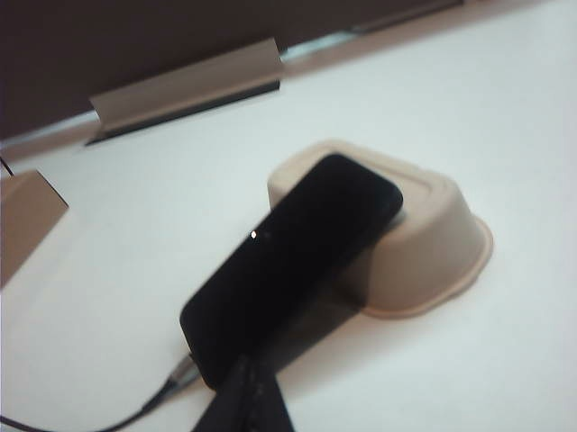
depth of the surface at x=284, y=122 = 550 mm
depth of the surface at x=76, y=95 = 809 mm
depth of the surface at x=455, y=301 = 255 mm
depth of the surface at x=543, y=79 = 427 mm
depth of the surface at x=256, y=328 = 246 mm
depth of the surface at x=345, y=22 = 707 mm
